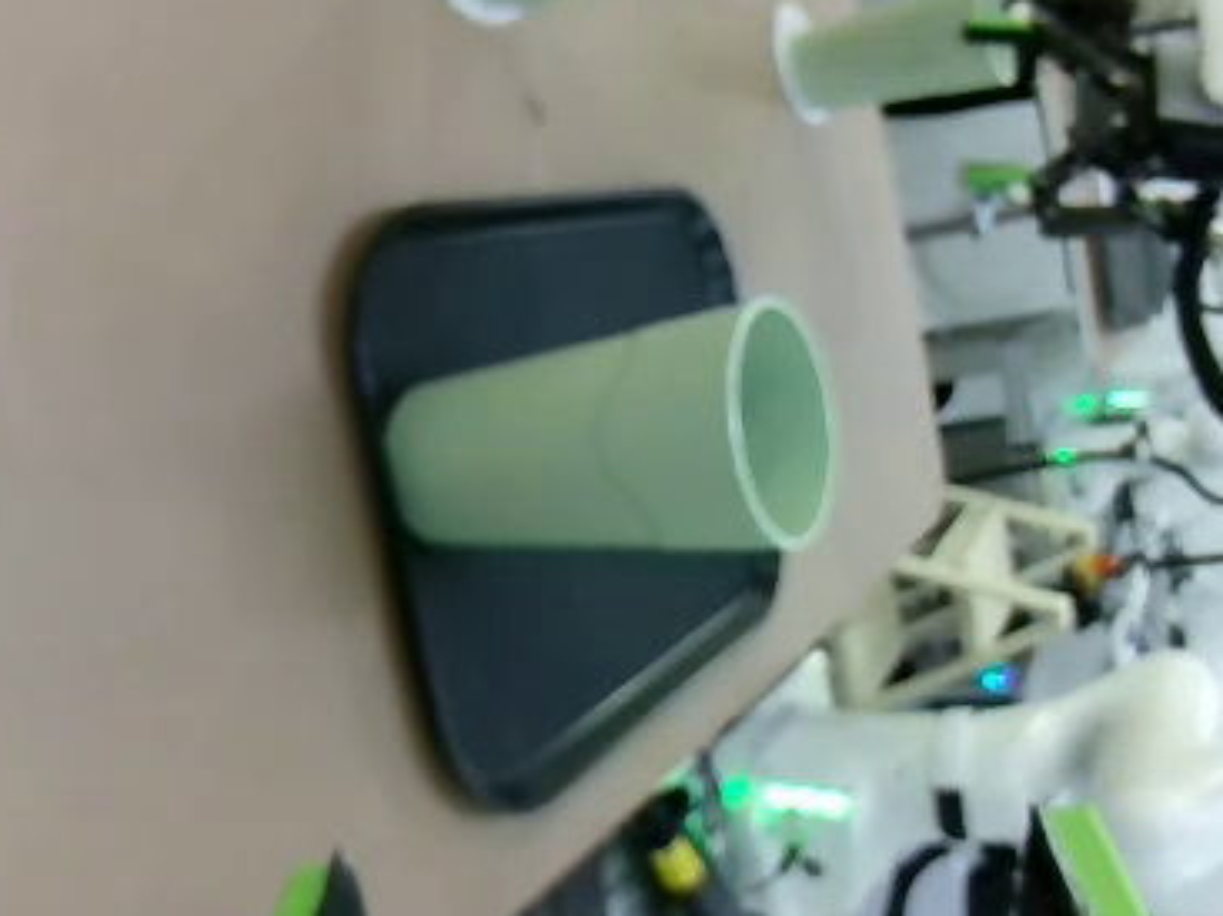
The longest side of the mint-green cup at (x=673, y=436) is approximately 171mm.
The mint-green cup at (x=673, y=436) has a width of 72mm.
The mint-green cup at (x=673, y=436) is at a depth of 393mm.
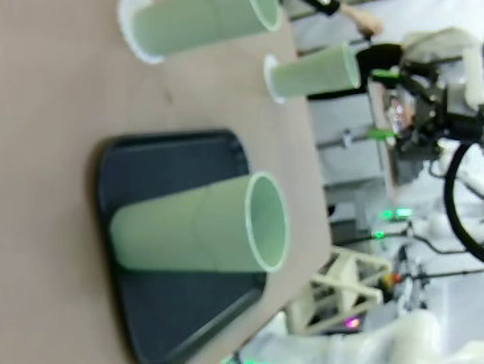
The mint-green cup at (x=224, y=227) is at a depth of 393mm.
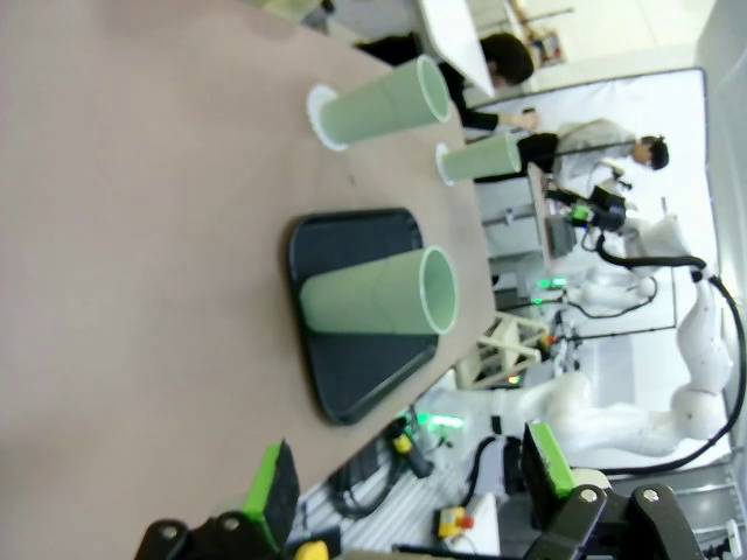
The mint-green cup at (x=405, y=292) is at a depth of 389mm.
